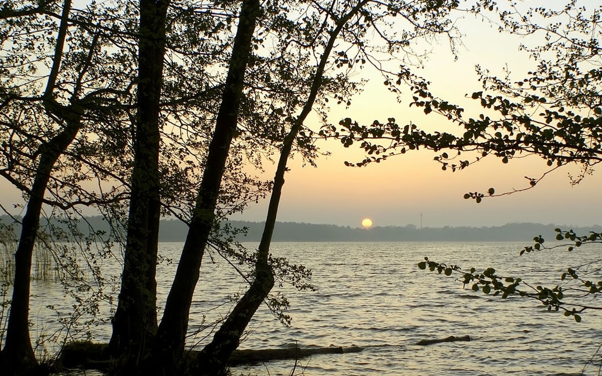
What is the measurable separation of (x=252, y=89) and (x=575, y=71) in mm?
7670

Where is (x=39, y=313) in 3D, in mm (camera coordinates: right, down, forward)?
(-9227, 4438, 25688)

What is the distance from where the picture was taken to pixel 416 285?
51667 millimetres

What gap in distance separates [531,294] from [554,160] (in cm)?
89

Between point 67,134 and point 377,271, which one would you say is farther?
point 377,271

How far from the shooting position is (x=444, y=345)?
21.6 metres

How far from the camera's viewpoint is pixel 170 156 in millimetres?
12292

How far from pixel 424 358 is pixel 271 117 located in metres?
9.67

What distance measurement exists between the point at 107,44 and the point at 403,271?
6593cm

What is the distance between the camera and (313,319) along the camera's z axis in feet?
95.1

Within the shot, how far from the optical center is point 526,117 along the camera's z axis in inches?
181

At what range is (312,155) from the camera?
14019 millimetres

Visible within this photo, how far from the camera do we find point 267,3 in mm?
7195

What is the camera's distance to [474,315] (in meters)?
31.0

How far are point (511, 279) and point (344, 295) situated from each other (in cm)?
3753

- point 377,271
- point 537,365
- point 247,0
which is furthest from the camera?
point 377,271

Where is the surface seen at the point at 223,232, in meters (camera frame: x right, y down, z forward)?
(-1.33, 0.77, 12.39)

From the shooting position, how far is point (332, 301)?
124 feet

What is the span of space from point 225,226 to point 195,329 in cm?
1129

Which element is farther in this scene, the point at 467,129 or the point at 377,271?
the point at 377,271

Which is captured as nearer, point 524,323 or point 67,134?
point 67,134

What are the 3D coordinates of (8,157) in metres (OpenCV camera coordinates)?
(-3.85, -0.40, 9.64)

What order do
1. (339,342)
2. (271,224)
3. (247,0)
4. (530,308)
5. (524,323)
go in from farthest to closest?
(530,308)
(524,323)
(339,342)
(271,224)
(247,0)
